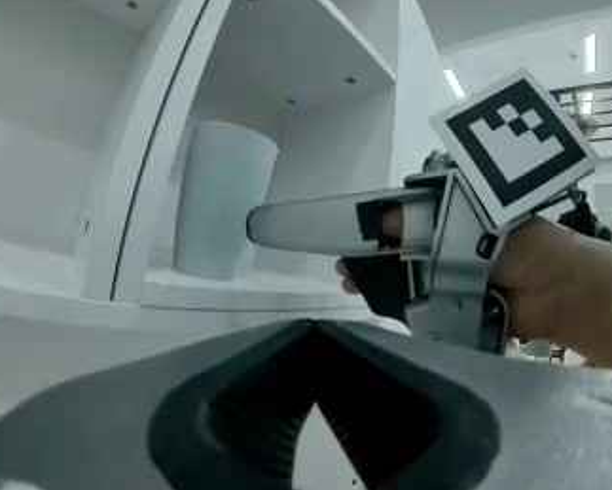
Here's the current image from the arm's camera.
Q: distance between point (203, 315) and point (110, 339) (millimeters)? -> 266 mm.
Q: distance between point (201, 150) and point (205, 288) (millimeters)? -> 105 mm.
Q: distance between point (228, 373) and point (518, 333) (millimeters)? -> 153 mm.
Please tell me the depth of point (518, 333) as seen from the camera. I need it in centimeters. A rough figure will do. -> 14 cm.
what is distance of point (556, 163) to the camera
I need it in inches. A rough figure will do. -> 4 in.
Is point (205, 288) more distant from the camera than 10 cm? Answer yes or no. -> Yes.
